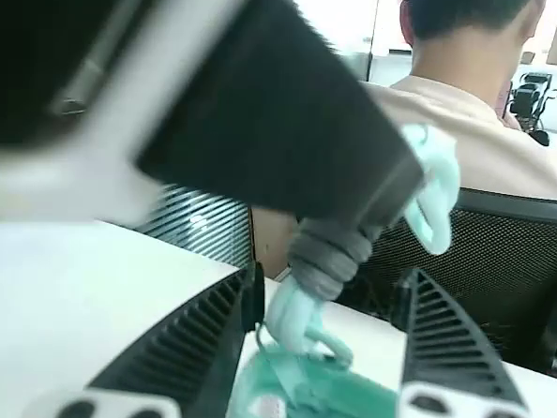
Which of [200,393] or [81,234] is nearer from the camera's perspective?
[200,393]

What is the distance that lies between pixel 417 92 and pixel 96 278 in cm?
51.6

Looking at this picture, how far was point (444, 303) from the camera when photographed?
109 millimetres

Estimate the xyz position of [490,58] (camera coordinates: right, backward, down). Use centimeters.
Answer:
(28.4, -56.1, -20.1)

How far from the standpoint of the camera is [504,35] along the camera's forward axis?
548mm

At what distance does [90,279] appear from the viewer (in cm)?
59.3

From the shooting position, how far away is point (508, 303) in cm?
59.3

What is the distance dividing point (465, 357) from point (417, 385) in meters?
0.016

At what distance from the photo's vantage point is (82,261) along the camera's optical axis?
0.638 metres

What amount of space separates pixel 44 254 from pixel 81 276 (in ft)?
0.323

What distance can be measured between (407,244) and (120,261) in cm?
42.2

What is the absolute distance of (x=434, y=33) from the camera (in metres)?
0.566

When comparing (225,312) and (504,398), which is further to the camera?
(225,312)

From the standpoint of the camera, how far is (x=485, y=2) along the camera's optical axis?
0.518 m

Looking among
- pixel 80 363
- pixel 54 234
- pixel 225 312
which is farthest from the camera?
pixel 54 234

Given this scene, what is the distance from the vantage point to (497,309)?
60.5 cm

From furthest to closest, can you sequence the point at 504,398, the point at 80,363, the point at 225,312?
the point at 80,363
the point at 225,312
the point at 504,398

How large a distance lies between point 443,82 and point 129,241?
20.98 inches

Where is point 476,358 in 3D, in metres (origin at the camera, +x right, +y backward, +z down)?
(0.042, -0.089, 0.032)

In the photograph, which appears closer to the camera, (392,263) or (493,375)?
(493,375)

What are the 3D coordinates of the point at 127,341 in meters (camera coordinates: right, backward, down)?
(-0.171, -0.483, 0.150)

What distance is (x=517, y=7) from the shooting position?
0.520 metres

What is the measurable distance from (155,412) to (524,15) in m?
0.641
